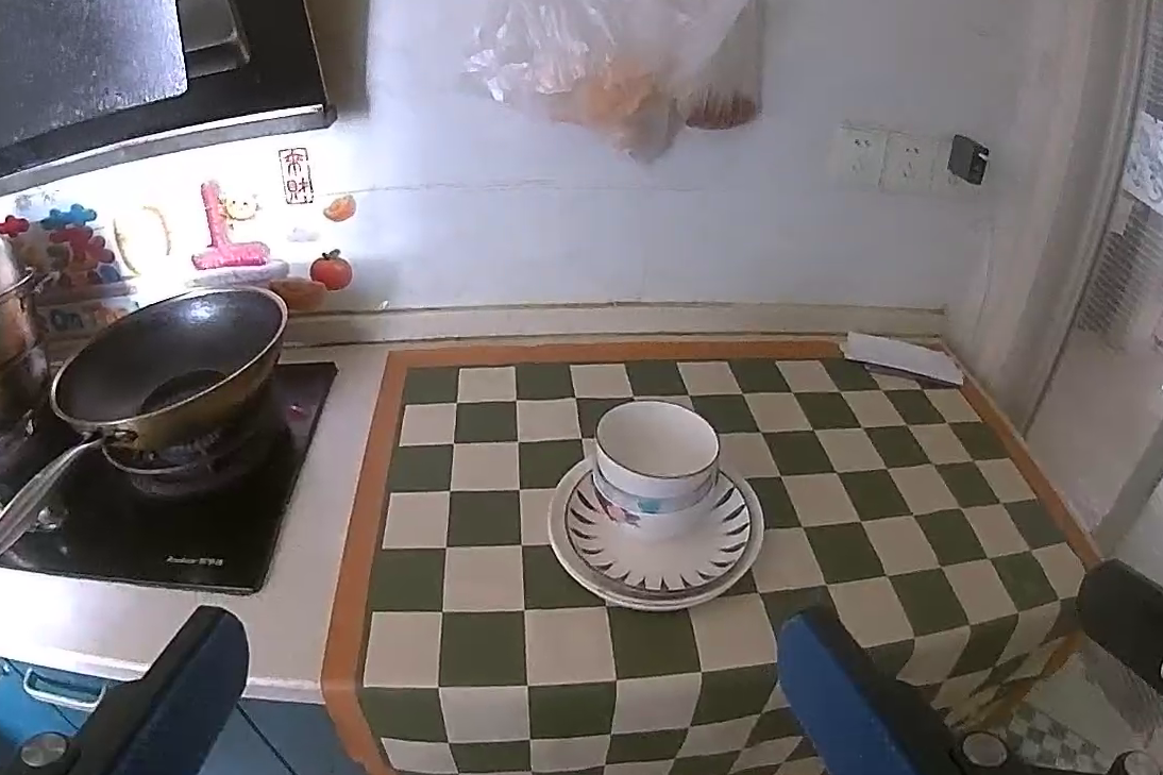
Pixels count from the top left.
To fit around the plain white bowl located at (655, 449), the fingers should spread 10.5 centimetres.
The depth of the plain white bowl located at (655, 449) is 55.9 centimetres.
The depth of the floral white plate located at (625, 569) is 56.1 centimetres.
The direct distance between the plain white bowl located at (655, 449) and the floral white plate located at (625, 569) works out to 10.9 centimetres.
